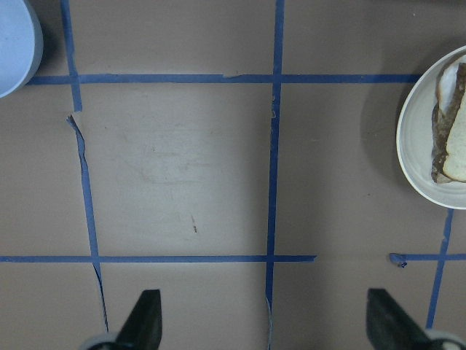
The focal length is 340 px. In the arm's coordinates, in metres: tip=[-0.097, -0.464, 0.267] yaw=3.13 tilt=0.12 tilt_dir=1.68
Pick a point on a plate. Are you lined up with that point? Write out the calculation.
Plate: at (415, 146)
Spot straight below the gripper: (242, 170)
Gap right in the picture ≈ 0.213 m
Gap up in the picture ≈ 0.026 m
Picture right, in the arm's axes = (cos(yaw), sin(yaw)) = (cos(3.13), sin(3.13)) = (-1.000, 0.012)
Picture up, in the arm's axes = (-sin(yaw), cos(yaw)) = (-0.012, -1.000)
Move = gap right · picture right + gap up · picture up = 0.213 · (-1.000, 0.012) + 0.026 · (-0.012, -1.000) = (-0.213, -0.023) m
Target = tip + move = (-0.097, -0.464) + (-0.213, -0.023) = (-0.310, -0.487) m
Length of the move = √((-0.213)² + (-0.023)²) = 0.214 m
Lined up (within 0.02 m)? 0.214 ≥ 0.02, so no
